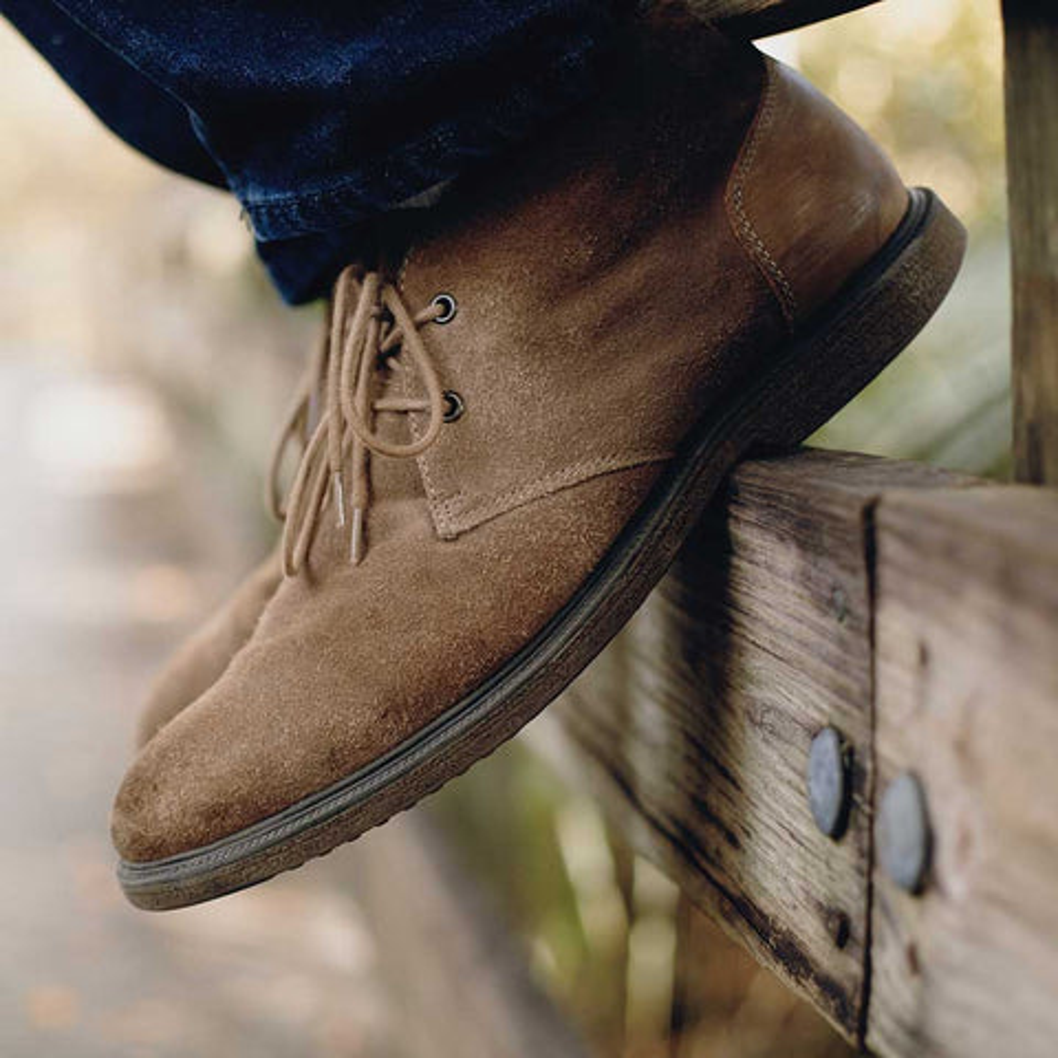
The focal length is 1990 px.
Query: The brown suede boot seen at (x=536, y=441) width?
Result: 12.5 cm
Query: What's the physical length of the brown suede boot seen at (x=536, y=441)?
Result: Around 30.5 cm, longest side.
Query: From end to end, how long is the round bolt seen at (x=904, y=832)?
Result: 2.7 cm.
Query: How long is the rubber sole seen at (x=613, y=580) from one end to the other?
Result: About 30.3 cm.
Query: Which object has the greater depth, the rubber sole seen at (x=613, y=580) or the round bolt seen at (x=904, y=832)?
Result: The rubber sole is farther.
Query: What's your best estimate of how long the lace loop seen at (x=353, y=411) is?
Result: 9.3 cm end to end.
